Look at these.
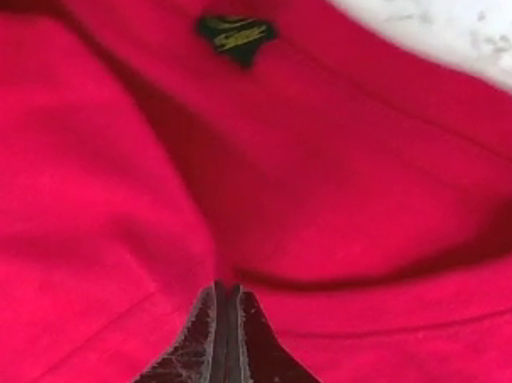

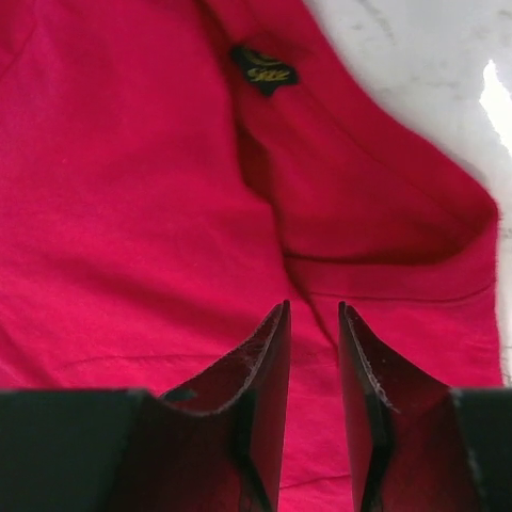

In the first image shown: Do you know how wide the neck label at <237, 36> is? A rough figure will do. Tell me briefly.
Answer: The neck label at <237, 36>: about 14mm.
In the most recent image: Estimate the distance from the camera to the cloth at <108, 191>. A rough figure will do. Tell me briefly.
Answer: The cloth at <108, 191> sits about 149mm away.
